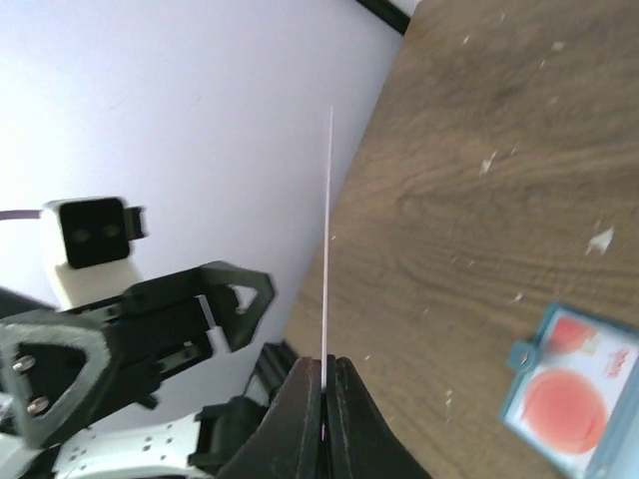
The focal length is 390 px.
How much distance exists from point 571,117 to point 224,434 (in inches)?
19.09

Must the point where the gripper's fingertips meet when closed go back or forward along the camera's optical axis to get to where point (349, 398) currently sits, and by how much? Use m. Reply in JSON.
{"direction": "back", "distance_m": 0.025}

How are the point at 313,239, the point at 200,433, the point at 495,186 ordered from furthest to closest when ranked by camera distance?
1. the point at 313,239
2. the point at 200,433
3. the point at 495,186

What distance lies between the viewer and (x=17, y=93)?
1.931 ft

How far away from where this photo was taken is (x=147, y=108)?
0.663 meters

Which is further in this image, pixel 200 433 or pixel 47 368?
pixel 200 433

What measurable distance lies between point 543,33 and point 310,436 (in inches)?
20.44

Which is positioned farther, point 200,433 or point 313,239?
point 313,239

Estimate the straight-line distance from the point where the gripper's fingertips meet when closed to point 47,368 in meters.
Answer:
0.169

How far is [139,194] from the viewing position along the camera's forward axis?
67.3 cm

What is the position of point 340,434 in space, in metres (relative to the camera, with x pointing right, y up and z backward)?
(0.004, -0.032, -0.063)

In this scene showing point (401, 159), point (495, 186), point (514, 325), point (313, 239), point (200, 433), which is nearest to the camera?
point (514, 325)

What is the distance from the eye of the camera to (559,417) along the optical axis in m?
0.264

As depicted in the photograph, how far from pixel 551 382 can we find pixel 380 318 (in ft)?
0.772

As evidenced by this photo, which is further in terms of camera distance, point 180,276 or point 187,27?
point 187,27

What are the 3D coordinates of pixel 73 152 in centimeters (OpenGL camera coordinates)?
(-39.6, 14.2, -62.6)

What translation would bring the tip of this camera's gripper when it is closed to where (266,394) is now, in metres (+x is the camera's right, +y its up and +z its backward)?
(-0.094, -0.245, -0.603)

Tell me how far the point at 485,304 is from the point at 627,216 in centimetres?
13.3

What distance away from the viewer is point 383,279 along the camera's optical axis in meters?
0.520

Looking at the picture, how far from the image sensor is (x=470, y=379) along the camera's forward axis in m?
0.349

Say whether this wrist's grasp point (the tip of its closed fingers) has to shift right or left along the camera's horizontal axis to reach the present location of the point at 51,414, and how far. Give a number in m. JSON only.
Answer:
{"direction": "left", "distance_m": 0.127}

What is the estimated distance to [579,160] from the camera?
336 mm

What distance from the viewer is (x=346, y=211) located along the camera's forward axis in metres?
0.693

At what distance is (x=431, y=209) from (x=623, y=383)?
0.283 metres

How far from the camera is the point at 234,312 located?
271mm

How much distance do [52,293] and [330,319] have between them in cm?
45.5

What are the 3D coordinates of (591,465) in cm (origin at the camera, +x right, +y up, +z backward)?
(17.0, -14.1, -24.0)
